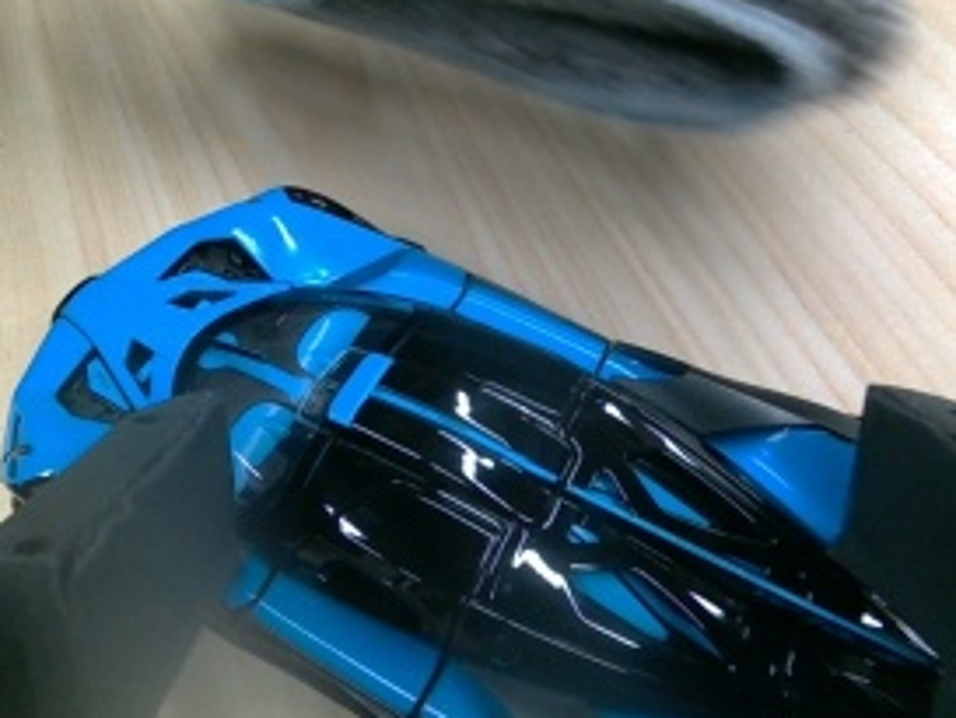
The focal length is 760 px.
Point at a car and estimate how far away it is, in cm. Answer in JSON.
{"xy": [537, 569], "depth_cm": 8.0}
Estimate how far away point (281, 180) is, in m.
0.166
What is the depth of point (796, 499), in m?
0.084
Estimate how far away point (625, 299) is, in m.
0.148
